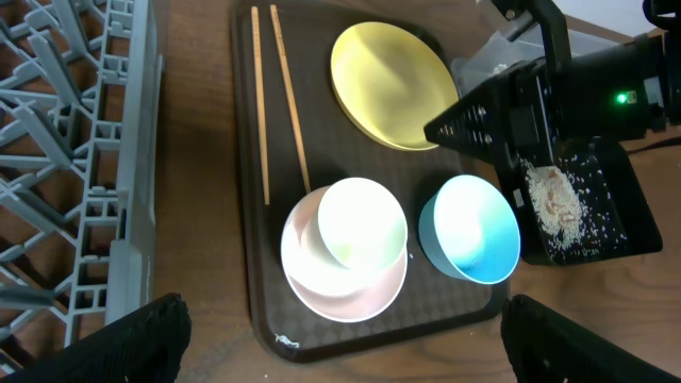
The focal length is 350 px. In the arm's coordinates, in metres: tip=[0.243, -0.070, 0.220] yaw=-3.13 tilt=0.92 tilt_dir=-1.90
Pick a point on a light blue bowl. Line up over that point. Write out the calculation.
Light blue bowl: at (469, 232)
Going straight down, the gripper lands at: (231, 326)
Gap right in the picture ≈ 0.260 m
Gap up in the picture ≈ 0.111 m
Picture right, in the arm's axes = (cos(yaw), sin(yaw)) = (cos(-3.13), sin(-3.13)) = (-1.000, -0.012)
Picture up, in the arm's axes = (-sin(yaw), cos(yaw)) = (0.012, -1.000)
Move = gap right * picture right + gap up * picture up = 0.260 * (-1.000, -0.012) + 0.111 * (0.012, -1.000) = (-0.259, -0.114) m
Goal = tip + move = (0.243, -0.070) + (-0.259, -0.114) = (-0.016, -0.184) m
Distance to move = sqrt((-0.259)^2 + (-0.114)^2) = 0.283 m
Already lined up (within 0.02 m)? 0.283 >= 0.02, so no
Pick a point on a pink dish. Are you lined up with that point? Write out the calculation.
Pink dish: at (353, 307)
Going straight down, the gripper lands at: (231, 326)
Gap right in the picture ≈ 0.105 m
Gap up in the picture ≈ 0.019 m
Picture right, in the arm's axes = (cos(yaw), sin(yaw)) = (cos(-3.13), sin(-3.13)) = (-1.000, -0.012)
Picture up, in the arm's axes = (-sin(yaw), cos(yaw)) = (0.012, -1.000)
Move = gap right * picture right + gap up * picture up = 0.105 * (-1.000, -0.012) + 0.019 * (0.012, -1.000) = (-0.105, -0.020) m
Goal = tip + move = (0.243, -0.070) + (-0.105, -0.020) = (0.138, -0.090) m
Distance to move = sqrt((-0.105)^2 + (-0.020)^2) = 0.107 m
Lined up (within 0.02 m)? 0.107 >= 0.02, so no
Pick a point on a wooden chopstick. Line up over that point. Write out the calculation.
Wooden chopstick: at (296, 133)
Going straight down, the gripper lands at: (231, 326)
Gap right in the picture ≈ 0.040 m
Gap up in the picture ≈ 0.193 m
Picture right, in the arm's axes = (cos(yaw), sin(yaw)) = (cos(-3.13), sin(-3.13)) = (-1.000, -0.012)
Picture up, in the arm's axes = (-sin(yaw), cos(yaw)) = (0.012, -1.000)
Move = gap right * picture right + gap up * picture up = 0.040 * (-1.000, -0.012) + 0.193 * (0.012, -1.000) = (-0.038, -0.193) m
Goal = tip + move = (0.243, -0.070) + (-0.038, -0.193) = (0.205, -0.263) m
Distance to move = sqrt((-0.038)^2 + (-0.193)^2) = 0.197 m
Already lined up (within 0.02 m)? 0.197 >= 0.02, so no
